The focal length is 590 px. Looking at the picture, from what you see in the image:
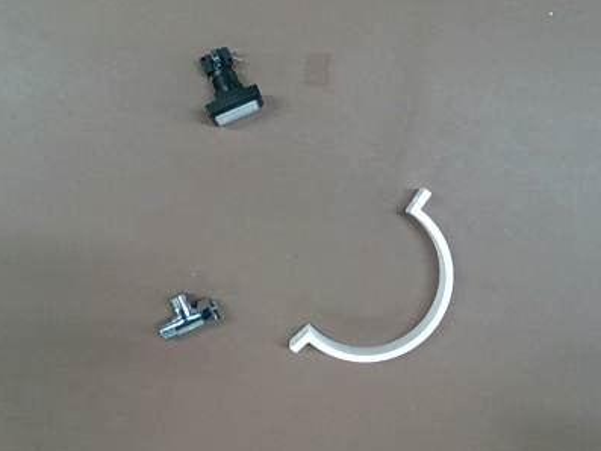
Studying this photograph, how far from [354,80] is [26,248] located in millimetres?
352

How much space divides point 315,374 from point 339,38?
0.317 meters

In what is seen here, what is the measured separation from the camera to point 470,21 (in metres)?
0.552

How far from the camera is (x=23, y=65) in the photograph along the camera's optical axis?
54.4cm

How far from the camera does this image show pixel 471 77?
555 millimetres

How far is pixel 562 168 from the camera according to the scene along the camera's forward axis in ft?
1.846

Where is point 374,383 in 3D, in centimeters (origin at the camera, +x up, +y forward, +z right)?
(-15.6, 57.2, 7.3)

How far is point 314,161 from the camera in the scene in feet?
1.826

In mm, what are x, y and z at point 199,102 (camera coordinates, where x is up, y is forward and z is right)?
(114, 550, -95)

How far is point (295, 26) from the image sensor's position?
548 mm

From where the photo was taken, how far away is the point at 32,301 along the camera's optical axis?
559mm

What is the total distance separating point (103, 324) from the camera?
56.2 centimetres

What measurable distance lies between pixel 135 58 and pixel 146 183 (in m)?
0.115

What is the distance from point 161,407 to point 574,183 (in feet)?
1.481

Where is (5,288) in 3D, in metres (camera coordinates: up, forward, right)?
(-0.061, 0.557, -0.291)

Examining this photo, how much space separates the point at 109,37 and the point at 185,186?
153 mm

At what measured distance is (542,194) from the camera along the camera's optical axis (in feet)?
1.850

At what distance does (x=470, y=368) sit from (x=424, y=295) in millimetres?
86
